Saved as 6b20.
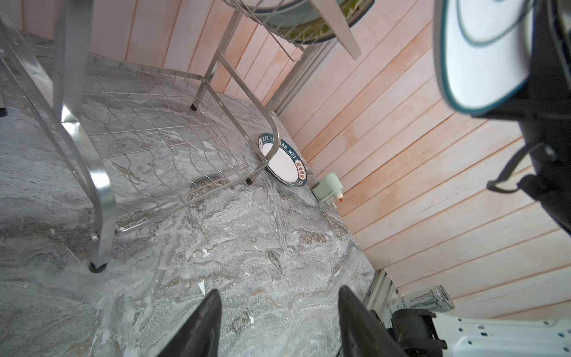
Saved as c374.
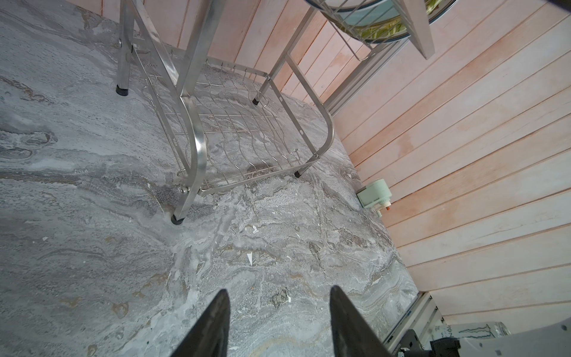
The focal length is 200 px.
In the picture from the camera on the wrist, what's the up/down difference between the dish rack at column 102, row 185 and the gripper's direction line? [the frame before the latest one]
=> Up by 15 mm
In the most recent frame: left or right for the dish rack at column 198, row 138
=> Left
